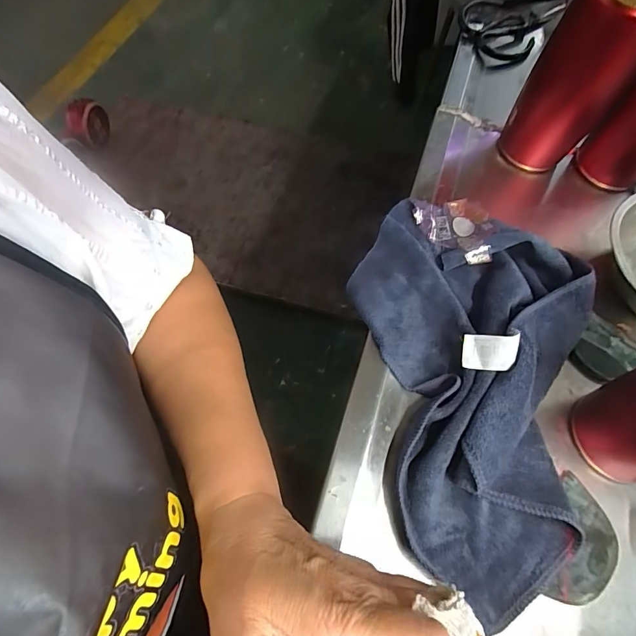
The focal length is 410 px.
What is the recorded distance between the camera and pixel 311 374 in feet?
3.453

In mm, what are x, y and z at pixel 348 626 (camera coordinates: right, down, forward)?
(12, 128, 168)

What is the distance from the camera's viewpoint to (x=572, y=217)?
45.8 cm

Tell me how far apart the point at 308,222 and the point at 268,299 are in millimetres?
269

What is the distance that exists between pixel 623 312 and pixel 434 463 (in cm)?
25.6

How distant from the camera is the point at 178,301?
12.12 inches

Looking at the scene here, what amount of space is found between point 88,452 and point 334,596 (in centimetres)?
12.5

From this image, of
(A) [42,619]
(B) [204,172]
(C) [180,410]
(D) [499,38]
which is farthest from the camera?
(B) [204,172]

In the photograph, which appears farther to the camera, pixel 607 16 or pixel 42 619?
pixel 607 16

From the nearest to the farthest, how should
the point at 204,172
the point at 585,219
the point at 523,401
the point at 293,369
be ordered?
the point at 523,401 < the point at 585,219 < the point at 293,369 < the point at 204,172

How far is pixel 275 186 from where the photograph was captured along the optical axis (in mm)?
1220

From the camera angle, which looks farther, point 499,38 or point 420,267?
point 499,38

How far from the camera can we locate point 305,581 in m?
0.183

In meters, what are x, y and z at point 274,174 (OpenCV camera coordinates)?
(-0.130, -0.430, 1.234)

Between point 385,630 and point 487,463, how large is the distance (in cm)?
15.2

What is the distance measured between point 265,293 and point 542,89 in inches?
29.68

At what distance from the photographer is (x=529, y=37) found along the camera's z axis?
1.913 feet

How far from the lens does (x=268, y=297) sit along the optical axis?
105.9cm

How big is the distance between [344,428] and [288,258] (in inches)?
32.86

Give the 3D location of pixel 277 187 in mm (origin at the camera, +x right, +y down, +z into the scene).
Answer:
(-120, -385, 1216)

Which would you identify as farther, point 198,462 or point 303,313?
point 303,313

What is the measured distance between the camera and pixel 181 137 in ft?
4.317

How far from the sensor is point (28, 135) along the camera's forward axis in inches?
7.15
